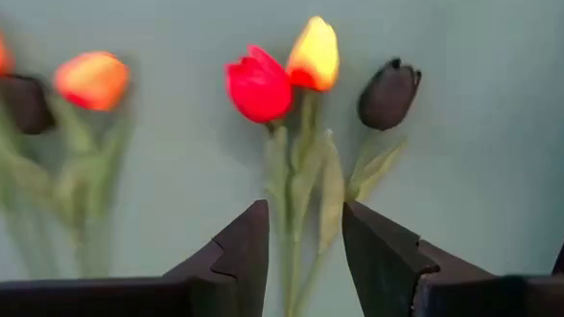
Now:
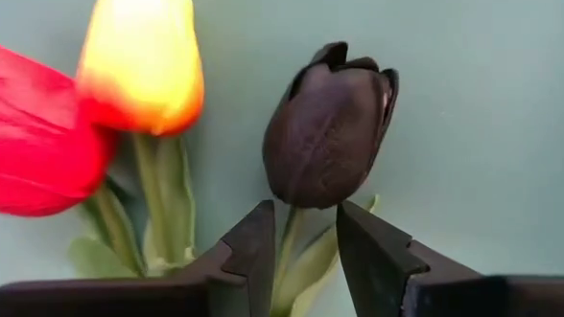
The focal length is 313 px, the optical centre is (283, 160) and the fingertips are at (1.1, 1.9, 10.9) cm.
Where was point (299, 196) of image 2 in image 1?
[373, 124]
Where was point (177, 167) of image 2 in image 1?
[314, 108]
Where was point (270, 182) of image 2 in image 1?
[360, 116]
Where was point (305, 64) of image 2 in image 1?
[383, 61]
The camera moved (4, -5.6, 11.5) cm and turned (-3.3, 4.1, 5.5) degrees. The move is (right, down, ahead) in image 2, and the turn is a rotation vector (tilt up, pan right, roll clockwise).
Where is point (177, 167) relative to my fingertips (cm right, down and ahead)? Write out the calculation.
Match in image 1: (314, 108)
Lens distortion: small
With the camera's turn undone = (314, 108) rotated by (3.3, -4.1, -5.5) degrees = (286, 88)
Disparity in x = 286 - 177 = 109 px
Pixels from centre = 286 - 283 = 3 px
Depth = (focal length · move right - pixels from centre · move ahead) / disparity = (313 · 4 - 3 · 11.5) / 109 = (1252 - 34.5) / 109 = 1217.5 / 109 = 11.2 cm
Right of the camera = (x - centre x) · depth / focal length = (177 - 283) · 11.2 / 313 = -3.8 cm
Down from the camera = (y - centre y) · depth / focal length = (167 - 160) · 11.2 / 313 = 0.3 cm
From the fingertips = (right, down, depth) - fingertips = (-3.8, 0.3, 11.2) - (1.1, 1.9, 10.9) = (-4.9, -1.6, 0.3) cm
Between the fingers? maybe
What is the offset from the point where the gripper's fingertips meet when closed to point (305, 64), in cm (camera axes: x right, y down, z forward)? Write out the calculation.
Match in image 1: (383, 61)
Lens distortion: small
With the camera's turn undone = (383, 61) rotated by (3.3, -4.1, -5.5) degrees = (350, 35)
Disparity in x = 350 - 305 = 45 px
Pixels from centre = 350 - 283 = 67 px
Depth = (focal length · move right - pixels from centre · move ahead) / disparity = (313 · 4 - 67 · 11.5) / 45 = (1252 - 770.5) / 45 = 481.5 / 45 = 10.7 cm
Right of the camera = (x - centre x) · depth / focal length = (305 - 283) · 10.7 / 313 = 0.8 cm
Down from the camera = (y - centre y) · depth / focal length = (64 - 160) · 10.7 / 313 = -3.3 cm
From the fingertips = (right, down, depth) - fingertips = (0.8, -3.3, 10.7) - (1.1, 1.9, 10.9) = (-0.3, -5.2, -0.2) cm
Between the fingers? no
